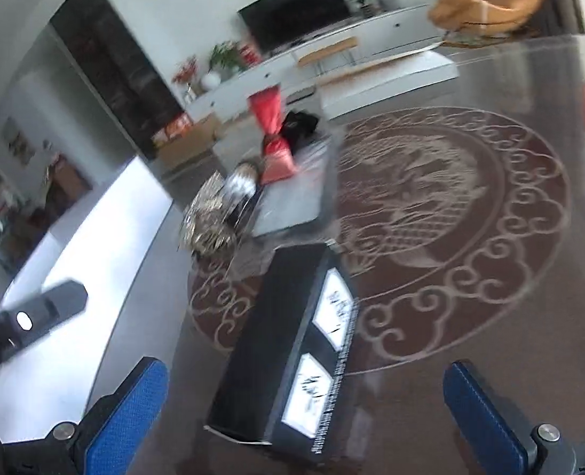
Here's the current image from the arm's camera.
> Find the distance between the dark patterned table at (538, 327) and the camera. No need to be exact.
13 centimetres
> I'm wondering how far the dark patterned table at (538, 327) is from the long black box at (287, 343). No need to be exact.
13 centimetres
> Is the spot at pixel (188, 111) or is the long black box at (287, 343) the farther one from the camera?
The spot at pixel (188, 111)
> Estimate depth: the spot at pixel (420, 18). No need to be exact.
216 centimetres
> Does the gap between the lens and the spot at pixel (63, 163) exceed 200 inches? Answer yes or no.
No
